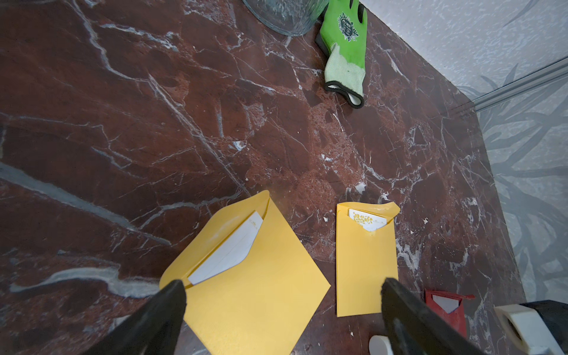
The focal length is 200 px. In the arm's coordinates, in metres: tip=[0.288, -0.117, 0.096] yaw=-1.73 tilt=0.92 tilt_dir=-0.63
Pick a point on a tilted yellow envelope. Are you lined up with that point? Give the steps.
Tilted yellow envelope: at (254, 291)
Going straight down, the gripper lands at: (231, 271)
Offset right in the picture: about 0.022 m
Offset up in the picture: about -0.016 m
Picture right, in the arm's axes = (cos(yaw), sin(yaw)) = (cos(-1.73), sin(-1.73)) = (-0.159, -0.987)
Picture up, in the arm's axes = (-sin(yaw), cos(yaw)) = (0.987, -0.159)
Move = offset right * picture right + offset up * picture up = 0.022 * (-0.159, -0.987) + (-0.016) * (0.987, -0.159) = (-0.019, -0.019) m
Goal = tip + move = (0.288, -0.117) + (-0.019, -0.019) = (0.269, -0.136) m
Distance to move = sqrt((-0.019)^2 + (-0.019)^2) = 0.027 m
Lined up (within 0.02 m)? 0.027 >= 0.02, so no
